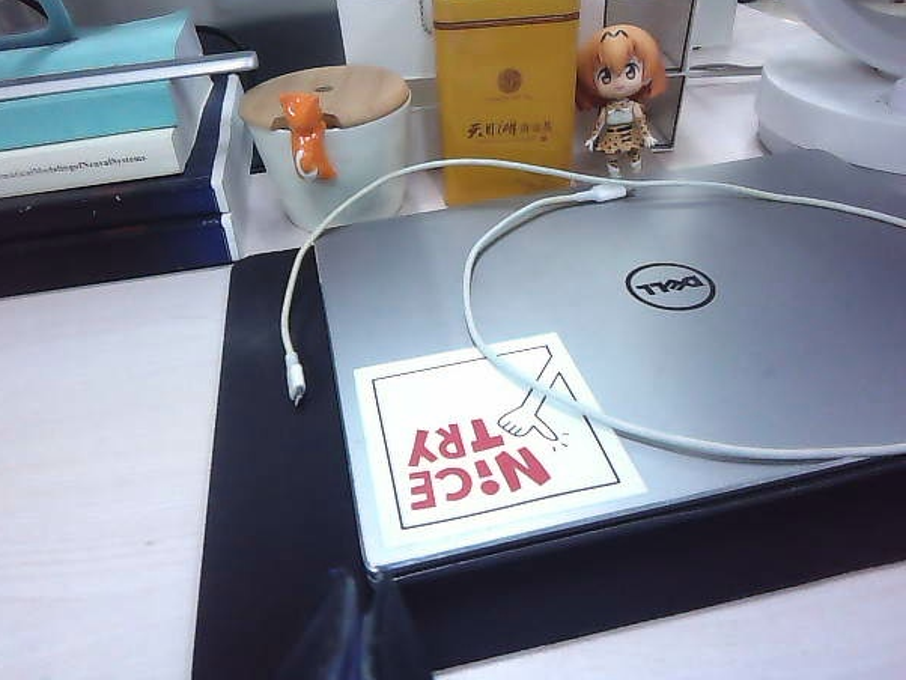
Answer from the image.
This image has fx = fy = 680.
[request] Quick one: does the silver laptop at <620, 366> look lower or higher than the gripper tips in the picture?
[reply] higher
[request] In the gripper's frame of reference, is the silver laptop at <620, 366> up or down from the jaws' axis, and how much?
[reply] down 8.7 centimeters
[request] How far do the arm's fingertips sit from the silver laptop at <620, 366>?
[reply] 21.2 centimeters
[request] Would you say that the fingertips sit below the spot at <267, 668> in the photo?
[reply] no
